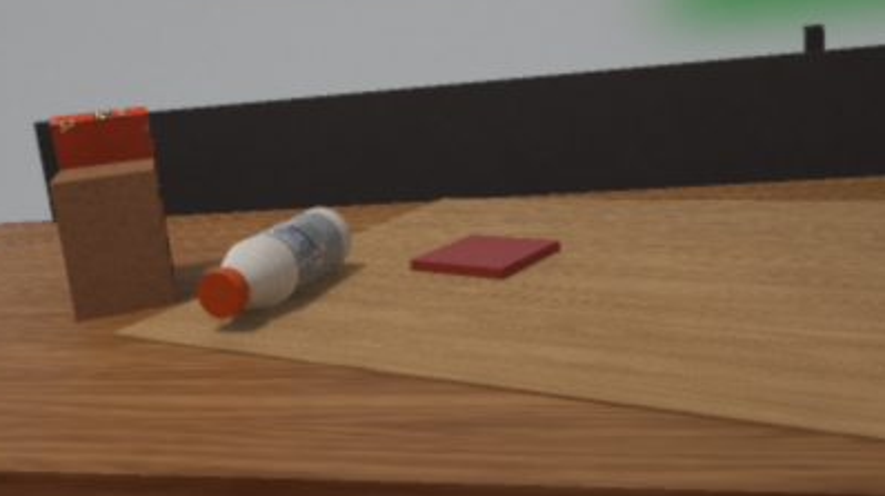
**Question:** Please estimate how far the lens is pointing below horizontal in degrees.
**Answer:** 14°

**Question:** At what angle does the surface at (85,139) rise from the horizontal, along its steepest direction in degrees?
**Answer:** 75°

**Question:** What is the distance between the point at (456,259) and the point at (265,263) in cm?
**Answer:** 14.4 cm

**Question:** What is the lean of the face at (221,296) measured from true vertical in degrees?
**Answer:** 0°

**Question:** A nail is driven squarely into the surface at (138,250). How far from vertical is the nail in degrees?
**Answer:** 90°

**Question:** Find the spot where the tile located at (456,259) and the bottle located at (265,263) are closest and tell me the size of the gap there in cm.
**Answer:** 5.1 cm

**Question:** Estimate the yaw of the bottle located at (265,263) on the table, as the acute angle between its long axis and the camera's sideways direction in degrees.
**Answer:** 72°

